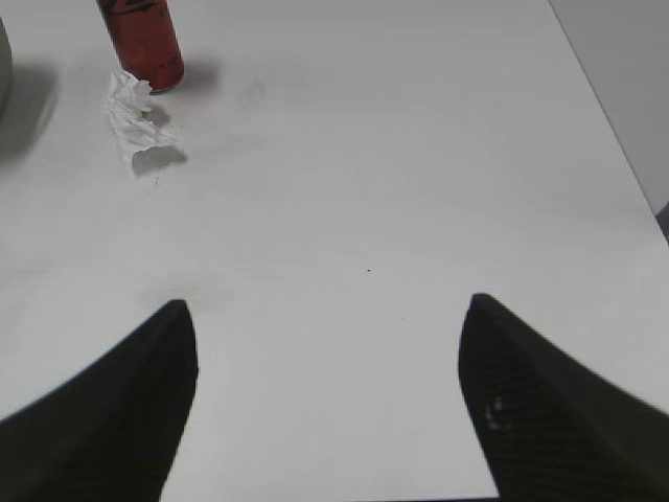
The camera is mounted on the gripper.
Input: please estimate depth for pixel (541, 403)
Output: about 3.2 in
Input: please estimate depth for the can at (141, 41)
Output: about 18.0 in
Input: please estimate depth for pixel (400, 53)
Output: about 21.0 in
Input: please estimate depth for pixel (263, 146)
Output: about 18.0 in
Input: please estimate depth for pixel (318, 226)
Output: about 16.1 in
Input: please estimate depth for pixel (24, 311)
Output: about 14.3 in
